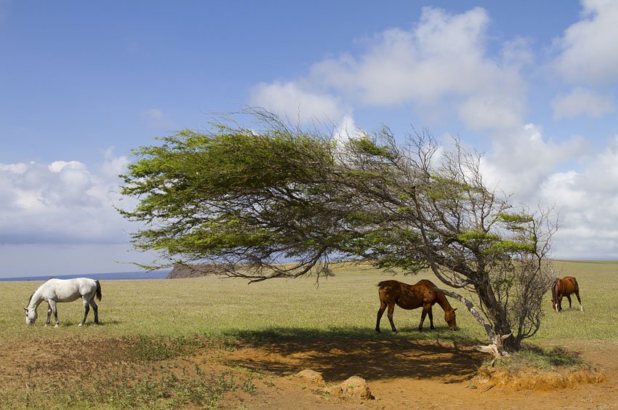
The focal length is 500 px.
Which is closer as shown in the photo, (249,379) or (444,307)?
(249,379)

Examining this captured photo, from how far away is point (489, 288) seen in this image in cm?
1415

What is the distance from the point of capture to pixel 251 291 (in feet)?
141

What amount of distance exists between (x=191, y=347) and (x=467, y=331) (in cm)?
1098

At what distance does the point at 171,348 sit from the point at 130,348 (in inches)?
46.3

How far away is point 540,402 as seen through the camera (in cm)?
1115

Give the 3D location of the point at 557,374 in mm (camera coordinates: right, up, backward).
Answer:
(6144, -4183, -12453)

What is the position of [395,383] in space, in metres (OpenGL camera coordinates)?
(2.26, -4.68, -13.19)

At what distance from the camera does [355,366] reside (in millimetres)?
14914

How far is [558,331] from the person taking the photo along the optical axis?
19.5 meters

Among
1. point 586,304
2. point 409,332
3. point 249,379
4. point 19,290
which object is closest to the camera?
point 249,379

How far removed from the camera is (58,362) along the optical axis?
1272cm

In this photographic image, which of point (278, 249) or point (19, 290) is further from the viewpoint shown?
point (19, 290)

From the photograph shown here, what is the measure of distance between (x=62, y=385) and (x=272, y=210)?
23.1 feet

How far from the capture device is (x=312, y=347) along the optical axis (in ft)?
55.7

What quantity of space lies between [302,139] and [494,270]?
258 inches

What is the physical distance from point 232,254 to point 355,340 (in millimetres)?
5761

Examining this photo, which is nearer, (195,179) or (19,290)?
(195,179)

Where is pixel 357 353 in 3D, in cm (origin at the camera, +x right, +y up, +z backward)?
(158, -485, -1642)

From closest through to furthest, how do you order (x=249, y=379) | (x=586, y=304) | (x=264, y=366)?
(x=249, y=379), (x=264, y=366), (x=586, y=304)

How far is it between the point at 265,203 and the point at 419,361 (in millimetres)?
6871

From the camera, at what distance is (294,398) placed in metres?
10.7

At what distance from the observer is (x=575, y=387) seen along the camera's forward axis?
12203 mm
